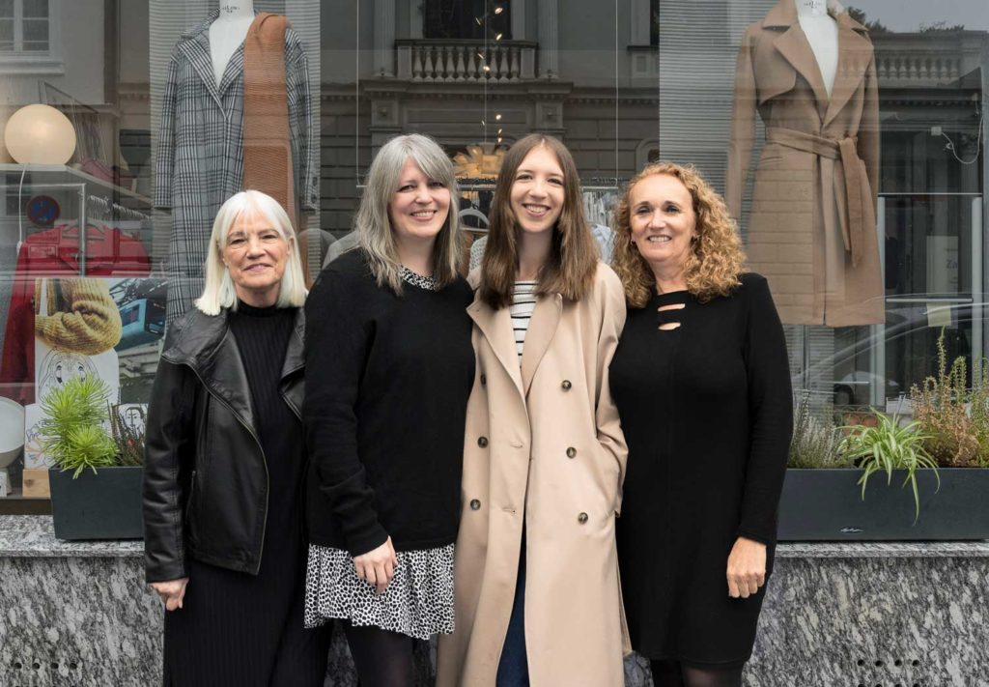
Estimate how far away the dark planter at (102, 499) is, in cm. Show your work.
Endpoints: (51, 503), (142, 503)
True size ≈ 32.3 cm
Size in the image = 142 − 51 = 91 px
Focal length ≈ 950 px
Depth = focal length × true size ÷ size in the image = 950 × 32.3 ÷ 91 = 337.2 cm
